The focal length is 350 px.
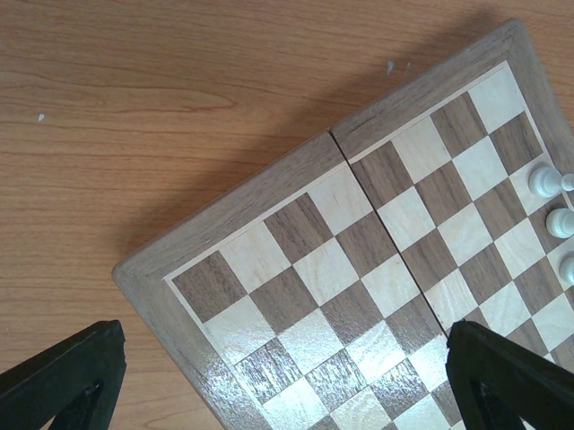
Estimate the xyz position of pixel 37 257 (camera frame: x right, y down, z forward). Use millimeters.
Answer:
(-143, 24, 201)

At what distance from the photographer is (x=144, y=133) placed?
20.6cm

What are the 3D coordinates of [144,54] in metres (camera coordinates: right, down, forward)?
(-0.081, -0.095, 0.202)

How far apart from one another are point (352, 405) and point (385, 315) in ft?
0.195

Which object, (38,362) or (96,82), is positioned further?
(96,82)

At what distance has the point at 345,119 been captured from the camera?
0.201 metres

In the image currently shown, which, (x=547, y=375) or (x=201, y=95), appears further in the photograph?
(x=201, y=95)

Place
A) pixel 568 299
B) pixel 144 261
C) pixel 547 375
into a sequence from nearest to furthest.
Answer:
pixel 547 375
pixel 144 261
pixel 568 299

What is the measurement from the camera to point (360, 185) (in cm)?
20.4

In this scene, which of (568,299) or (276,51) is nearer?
(276,51)

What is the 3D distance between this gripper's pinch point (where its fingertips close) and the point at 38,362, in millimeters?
56

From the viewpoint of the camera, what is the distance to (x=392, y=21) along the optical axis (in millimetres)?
226

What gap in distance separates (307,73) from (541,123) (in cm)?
15.4

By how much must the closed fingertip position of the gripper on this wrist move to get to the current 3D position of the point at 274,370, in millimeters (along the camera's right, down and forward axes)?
(-6, 56, 109)

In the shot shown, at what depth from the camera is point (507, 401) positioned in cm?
7.0

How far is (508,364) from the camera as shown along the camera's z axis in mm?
69

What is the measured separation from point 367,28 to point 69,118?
0.189m

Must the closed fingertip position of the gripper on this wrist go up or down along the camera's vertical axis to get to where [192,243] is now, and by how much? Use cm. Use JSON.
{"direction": "up", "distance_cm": 2.0}

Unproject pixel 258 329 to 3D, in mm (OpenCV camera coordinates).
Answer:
(-14, 64, 201)

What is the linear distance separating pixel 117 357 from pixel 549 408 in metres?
0.095

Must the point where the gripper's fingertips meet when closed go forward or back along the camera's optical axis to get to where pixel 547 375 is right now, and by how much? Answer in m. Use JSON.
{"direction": "back", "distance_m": 0.033}

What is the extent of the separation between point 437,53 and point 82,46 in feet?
0.722

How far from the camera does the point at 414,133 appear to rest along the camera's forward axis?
0.681ft

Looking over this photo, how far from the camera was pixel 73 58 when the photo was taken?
0.642 feet

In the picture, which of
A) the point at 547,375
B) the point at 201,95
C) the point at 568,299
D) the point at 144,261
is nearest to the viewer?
the point at 547,375

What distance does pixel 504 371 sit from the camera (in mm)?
70

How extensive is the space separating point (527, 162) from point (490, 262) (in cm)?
6.9
